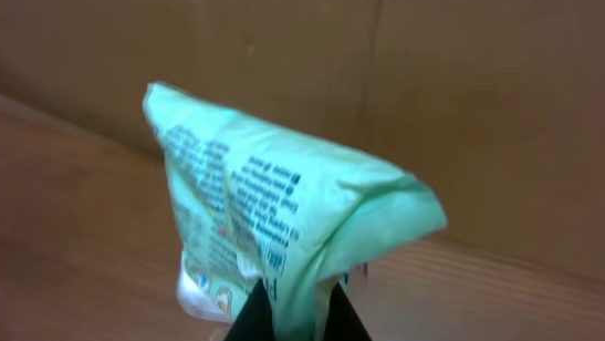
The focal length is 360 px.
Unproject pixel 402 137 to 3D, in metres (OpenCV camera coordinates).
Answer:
(0.088, -0.029, 0.315)

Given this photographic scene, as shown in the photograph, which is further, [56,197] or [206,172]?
[56,197]

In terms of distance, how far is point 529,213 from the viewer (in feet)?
1.091

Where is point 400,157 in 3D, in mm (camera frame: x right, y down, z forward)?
(93, -12, 336)

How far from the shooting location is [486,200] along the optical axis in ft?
1.120

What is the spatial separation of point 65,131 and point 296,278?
24.80 inches

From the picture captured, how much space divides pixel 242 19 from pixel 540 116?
0.751ft

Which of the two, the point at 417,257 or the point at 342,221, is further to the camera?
the point at 417,257

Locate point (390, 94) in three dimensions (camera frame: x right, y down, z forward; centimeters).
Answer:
(7.0, -6.0, 28.1)

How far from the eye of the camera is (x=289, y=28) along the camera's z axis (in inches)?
10.50

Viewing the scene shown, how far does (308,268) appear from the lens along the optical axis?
0.074 m

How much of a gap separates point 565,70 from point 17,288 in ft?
1.898

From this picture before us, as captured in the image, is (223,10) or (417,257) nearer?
(223,10)

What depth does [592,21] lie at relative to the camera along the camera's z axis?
0.619ft

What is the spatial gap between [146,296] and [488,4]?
42.5 cm

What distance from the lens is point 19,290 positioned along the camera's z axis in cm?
42.4

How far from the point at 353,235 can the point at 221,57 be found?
28.6cm

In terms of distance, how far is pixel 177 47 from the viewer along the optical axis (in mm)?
334

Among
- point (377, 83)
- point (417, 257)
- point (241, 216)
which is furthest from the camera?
point (417, 257)

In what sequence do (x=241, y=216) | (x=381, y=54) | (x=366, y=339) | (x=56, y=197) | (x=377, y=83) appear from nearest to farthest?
1. (x=366, y=339)
2. (x=241, y=216)
3. (x=381, y=54)
4. (x=377, y=83)
5. (x=56, y=197)

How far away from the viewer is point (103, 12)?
1.101 ft

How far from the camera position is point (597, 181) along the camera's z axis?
0.891 ft
